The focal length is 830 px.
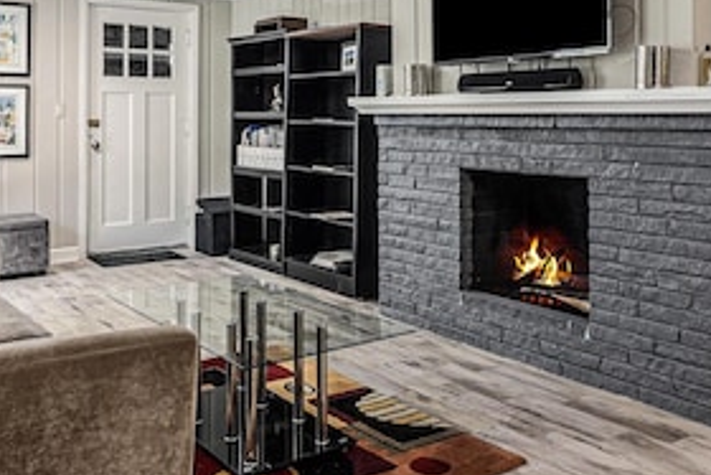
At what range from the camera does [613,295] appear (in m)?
3.54

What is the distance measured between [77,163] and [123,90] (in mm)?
719

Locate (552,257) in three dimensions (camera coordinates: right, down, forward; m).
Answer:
(1.03, 0.09, 4.32)

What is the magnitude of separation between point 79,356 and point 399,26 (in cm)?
336

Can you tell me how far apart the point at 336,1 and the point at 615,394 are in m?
3.83

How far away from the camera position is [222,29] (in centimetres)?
742

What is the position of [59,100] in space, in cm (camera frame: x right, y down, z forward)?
(-236, -112, 668)

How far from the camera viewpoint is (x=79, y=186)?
271 inches

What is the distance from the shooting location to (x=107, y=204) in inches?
278

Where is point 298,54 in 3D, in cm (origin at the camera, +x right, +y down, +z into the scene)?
(-42, -137, 610)

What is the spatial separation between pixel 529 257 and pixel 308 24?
2.93 meters

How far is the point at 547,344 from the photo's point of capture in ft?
12.7

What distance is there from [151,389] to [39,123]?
5.34 m

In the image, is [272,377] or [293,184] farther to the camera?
[293,184]

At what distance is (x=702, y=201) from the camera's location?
3.15 metres

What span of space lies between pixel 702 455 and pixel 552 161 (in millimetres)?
1379

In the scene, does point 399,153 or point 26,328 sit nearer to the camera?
point 26,328

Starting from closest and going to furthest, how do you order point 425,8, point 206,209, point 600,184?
1. point 600,184
2. point 425,8
3. point 206,209

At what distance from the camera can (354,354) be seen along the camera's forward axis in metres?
4.15

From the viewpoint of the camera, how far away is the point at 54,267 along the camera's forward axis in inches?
260

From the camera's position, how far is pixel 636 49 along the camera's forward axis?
3.32 meters

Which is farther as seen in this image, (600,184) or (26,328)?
(600,184)

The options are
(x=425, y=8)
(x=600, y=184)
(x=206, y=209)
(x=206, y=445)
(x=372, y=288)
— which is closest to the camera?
(x=206, y=445)
